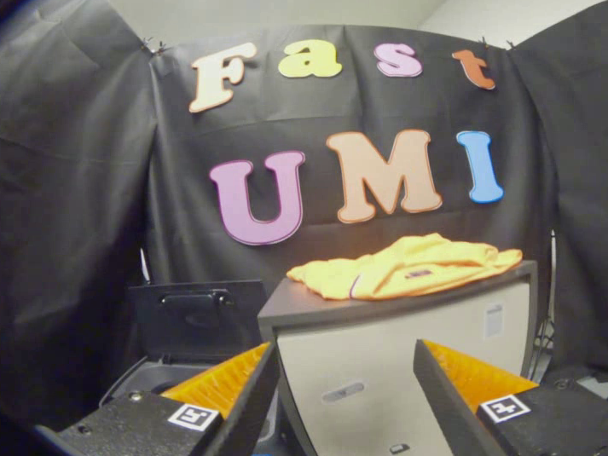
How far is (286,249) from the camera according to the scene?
32.39 inches

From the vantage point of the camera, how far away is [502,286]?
304 millimetres

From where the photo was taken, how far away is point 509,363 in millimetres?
293

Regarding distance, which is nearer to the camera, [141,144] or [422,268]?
[422,268]

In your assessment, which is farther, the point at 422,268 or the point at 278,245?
the point at 278,245

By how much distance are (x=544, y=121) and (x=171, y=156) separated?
1.49 metres

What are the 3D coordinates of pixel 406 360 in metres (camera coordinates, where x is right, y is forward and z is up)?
(0.123, 0.299, -0.195)

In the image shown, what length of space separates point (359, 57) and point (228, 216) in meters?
0.81

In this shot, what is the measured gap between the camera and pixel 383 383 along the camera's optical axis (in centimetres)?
29.8

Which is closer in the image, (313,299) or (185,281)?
(313,299)

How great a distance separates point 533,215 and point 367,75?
864mm

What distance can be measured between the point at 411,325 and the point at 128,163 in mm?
873

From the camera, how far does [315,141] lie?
2.707 ft

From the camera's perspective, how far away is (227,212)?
2.762ft

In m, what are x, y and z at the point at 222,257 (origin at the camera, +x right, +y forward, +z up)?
(-0.254, 0.839, -0.104)

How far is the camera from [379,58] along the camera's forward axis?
85.4cm

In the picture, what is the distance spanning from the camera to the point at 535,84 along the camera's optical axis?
768 millimetres
